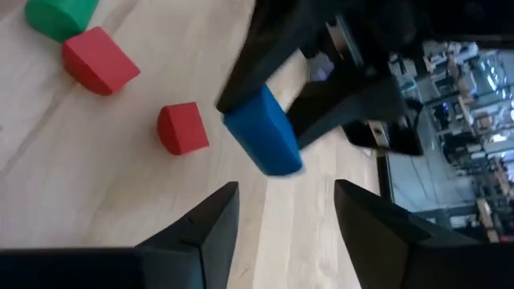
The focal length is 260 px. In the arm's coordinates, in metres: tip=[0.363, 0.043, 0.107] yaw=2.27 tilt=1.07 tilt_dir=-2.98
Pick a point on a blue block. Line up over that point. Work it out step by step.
Blue block: at (264, 143)
Spot straight below the gripper: (161, 228)
Gap right in the picture ≈ -0.020 m, ignoring height (the point only appears right of the landing spot because of the viewpoint)
Gap up in the picture ≈ 0.010 m
Picture right, in the arm's axes = (cos(yaw), sin(yaw)) = (cos(2.27), sin(2.27)) = (-0.644, 0.765)
Picture up, in the arm's axes = (-sin(yaw), cos(yaw)) = (-0.765, -0.644)
Move = gap right * picture right + gap up * picture up = -0.020 * (-0.644, 0.765) + 0.010 * (-0.765, -0.644) = (0.005, -0.022) m
Target = tip + move = (0.363, 0.043) + (0.005, -0.022) = (0.368, 0.021) m
Length of the move = sqrt(0.005^2 + (-0.022)^2) = 0.023 m
Lined up before moving (within 0.02 m)? 0.023 >= 0.02, so no
